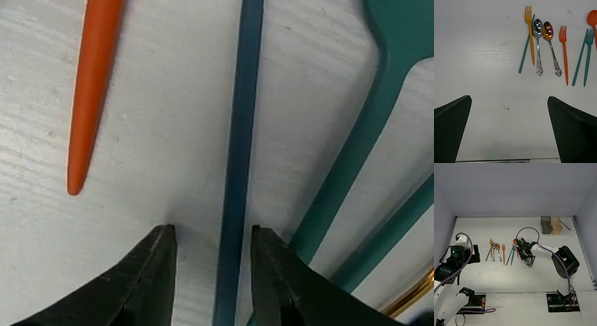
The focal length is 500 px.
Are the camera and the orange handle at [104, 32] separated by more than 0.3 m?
No.

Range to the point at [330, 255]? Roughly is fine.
0.15 m.

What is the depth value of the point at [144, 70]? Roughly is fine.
0.13 m.

